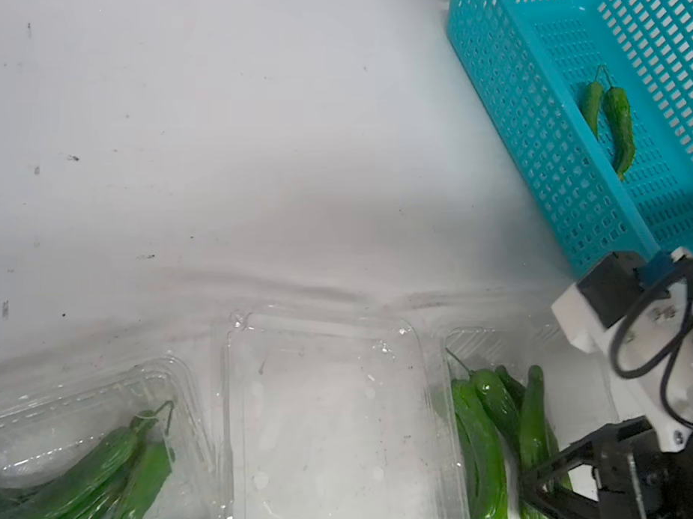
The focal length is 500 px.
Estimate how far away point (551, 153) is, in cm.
39.9
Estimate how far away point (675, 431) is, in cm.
25.1
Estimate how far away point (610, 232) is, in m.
0.37
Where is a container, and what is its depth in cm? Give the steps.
Location: (342, 475)
Opposite edges: (227, 510), (464, 513)
Apparent size = sqrt((464 - 227)^2 + (513 - 510)^2) = 237 px
Real size: about 15.5 cm
Distance from the camera = focal length * real size / apparent size = 500 * 15.5 / 237 = 32.7 cm
